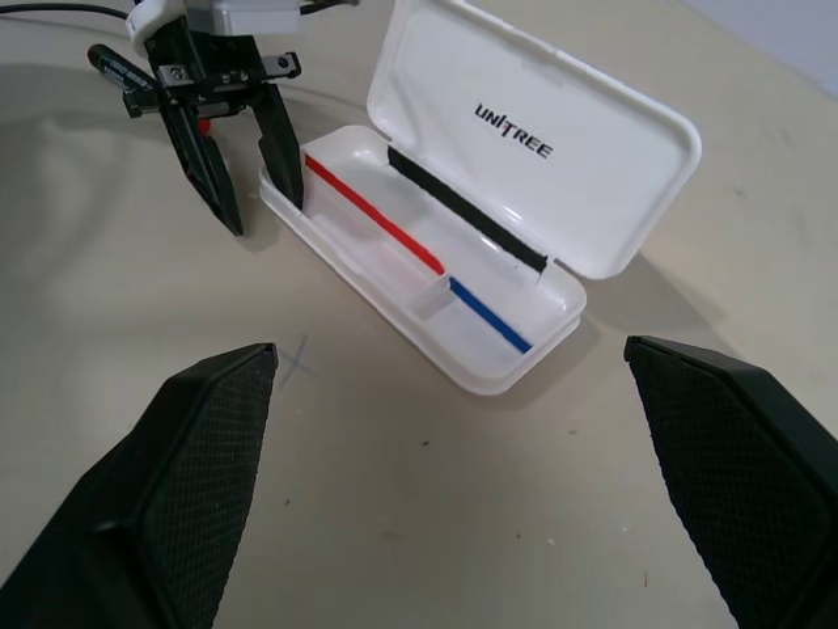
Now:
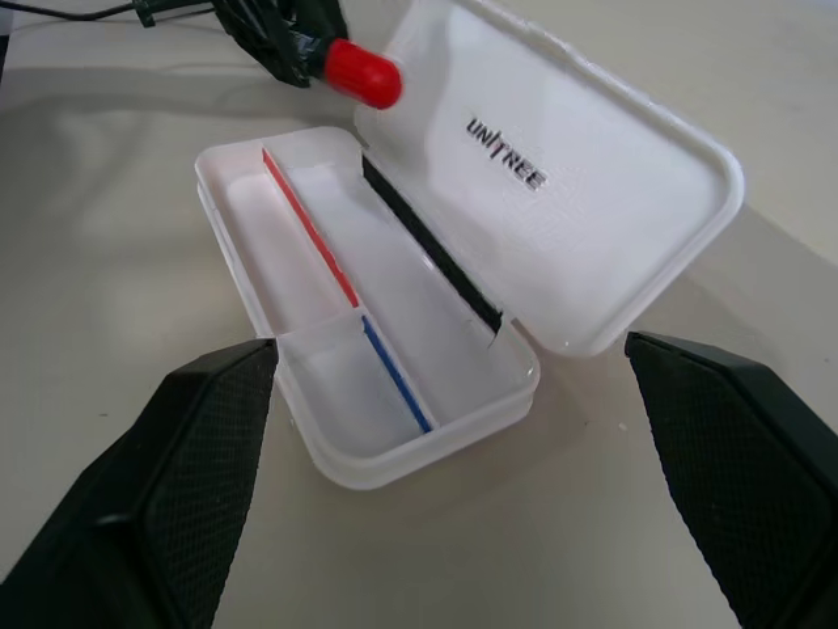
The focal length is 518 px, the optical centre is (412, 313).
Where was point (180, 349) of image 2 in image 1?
hidden
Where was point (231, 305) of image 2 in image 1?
hidden
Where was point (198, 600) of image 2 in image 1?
on the gripper
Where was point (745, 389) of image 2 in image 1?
on the gripper
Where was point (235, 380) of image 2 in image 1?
on the gripper
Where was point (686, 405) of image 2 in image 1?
on the gripper
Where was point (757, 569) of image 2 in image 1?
on the gripper
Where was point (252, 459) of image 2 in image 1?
on the gripper
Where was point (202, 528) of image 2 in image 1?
on the gripper
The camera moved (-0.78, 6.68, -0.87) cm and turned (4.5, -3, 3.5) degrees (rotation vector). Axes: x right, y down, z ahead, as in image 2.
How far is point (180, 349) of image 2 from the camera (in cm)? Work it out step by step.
Same point in image 1: hidden, so can't triangulate
Estimated depth: about 20.6 cm
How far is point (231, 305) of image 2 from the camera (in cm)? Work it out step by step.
Same point in image 1: hidden, so can't triangulate
Estimated depth: about 22.4 cm
